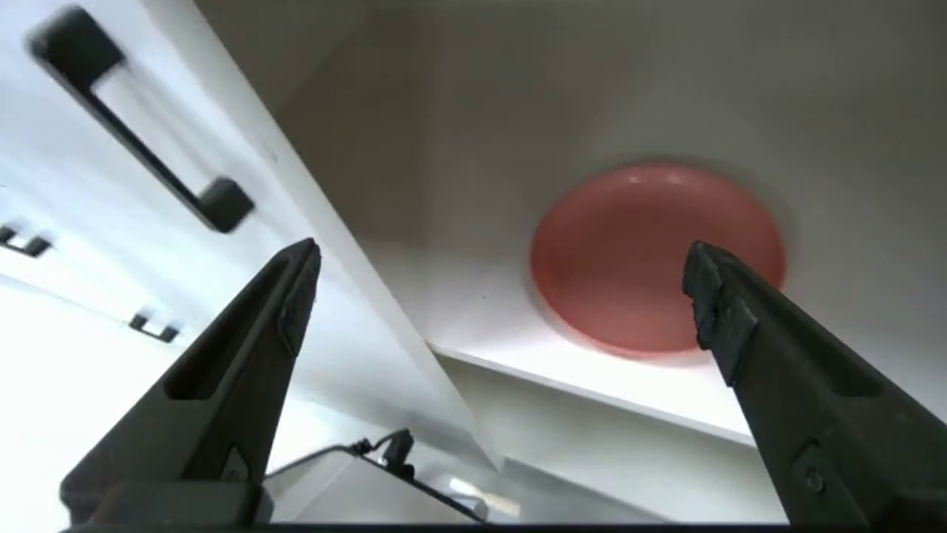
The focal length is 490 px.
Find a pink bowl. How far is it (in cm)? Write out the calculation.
Pixel: (619, 230)
Edges: (563, 319), (743, 189)
Size in pixels = √((743 - 563)² + (319 - 189)²) = 222 px
True size ≈ 15.0 cm
Distance from the camera = focal length · true size / size in pixels = 490 · 15.0 / 222 = 33.1 cm
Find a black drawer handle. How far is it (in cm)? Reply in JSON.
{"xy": [77, 52], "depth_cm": 15.1}
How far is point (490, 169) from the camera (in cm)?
43.4
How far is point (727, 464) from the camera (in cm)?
50.3
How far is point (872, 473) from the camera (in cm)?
6.4
